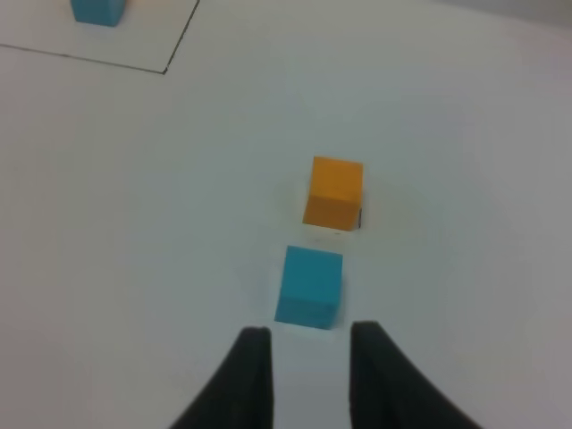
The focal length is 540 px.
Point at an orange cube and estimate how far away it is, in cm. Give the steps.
Location: (334, 192)
Edges: (330, 228), (341, 160)
Apparent size = √((341 − 330)² + (228 − 160)²) = 69 px
Physical size ≈ 5.4 cm
Distance from the camera = focal length × physical size ÷ apparent size = 540 × 5.4 ÷ 69 = 42.3 cm
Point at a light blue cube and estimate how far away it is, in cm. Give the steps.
Location: (308, 286)
Edges: (305, 326), (318, 250)
Apparent size = √((318 − 305)² + (326 − 250)²) = 77 px
Physical size ≈ 5.4 cm
Distance from the camera = focal length × physical size ÷ apparent size = 540 × 5.4 ÷ 77 = 37.9 cm
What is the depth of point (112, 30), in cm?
54.6
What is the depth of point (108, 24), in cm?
54.4
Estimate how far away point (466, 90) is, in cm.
56.1
